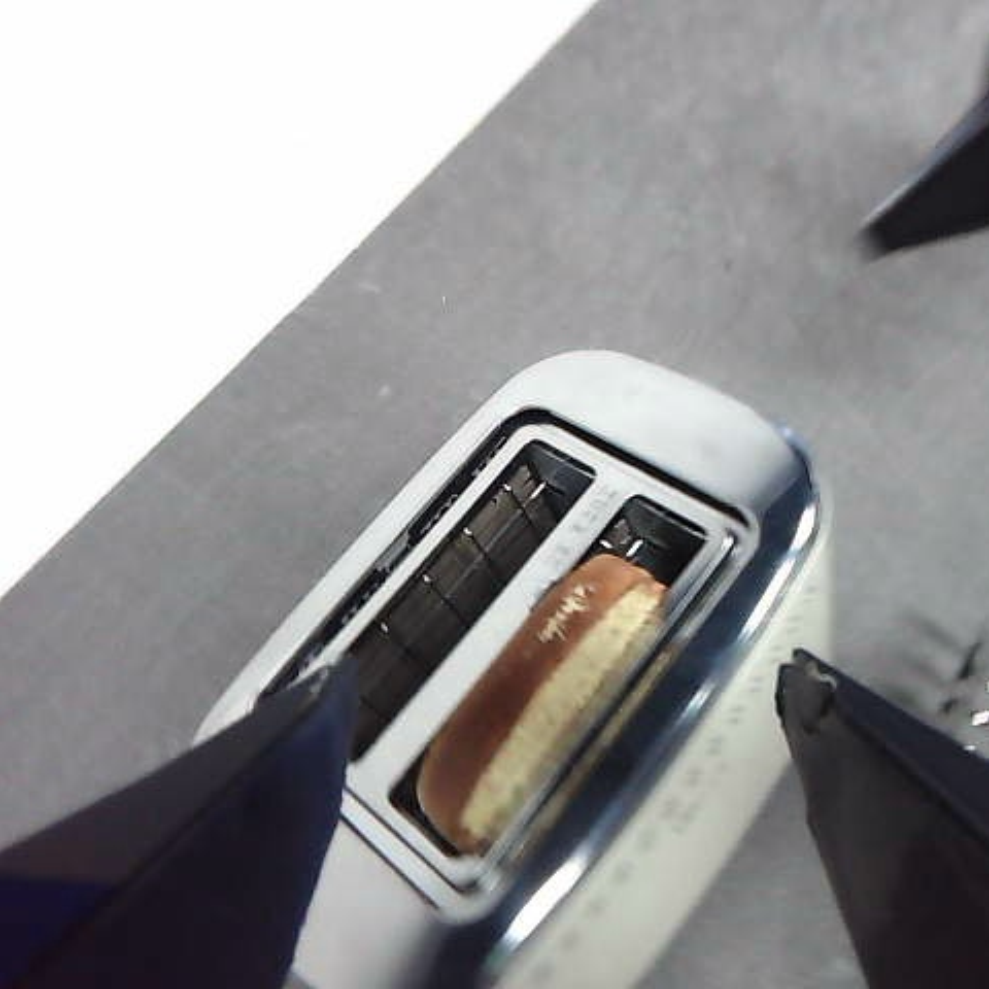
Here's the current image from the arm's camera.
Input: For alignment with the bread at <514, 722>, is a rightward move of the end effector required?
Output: Nope.
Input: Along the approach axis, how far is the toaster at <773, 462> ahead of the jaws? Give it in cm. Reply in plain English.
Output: The approach depth from the fingertips to the toaster at <773, 462> is about 22.7 cm.
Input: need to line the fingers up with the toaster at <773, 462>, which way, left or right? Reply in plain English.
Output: Relative to the gripper, the toaster at <773, 462> is on the right.
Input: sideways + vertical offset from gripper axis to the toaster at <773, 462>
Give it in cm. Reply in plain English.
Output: To line the gripper up with the toaster at <773, 462> in its own frame, it should move 7.4 cm to the right and 4.0 cm down.
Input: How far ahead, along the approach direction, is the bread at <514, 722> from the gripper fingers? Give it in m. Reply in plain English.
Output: The fingertips would come level with the bread at <514, 722> after a forward move of 0.162 m.
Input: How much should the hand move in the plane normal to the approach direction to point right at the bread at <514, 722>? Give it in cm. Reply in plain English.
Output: The in-plane displacement from the gripper axis to the bread at <514, 722> amounts to 2.0 cm to the left and 11.0 cm down.
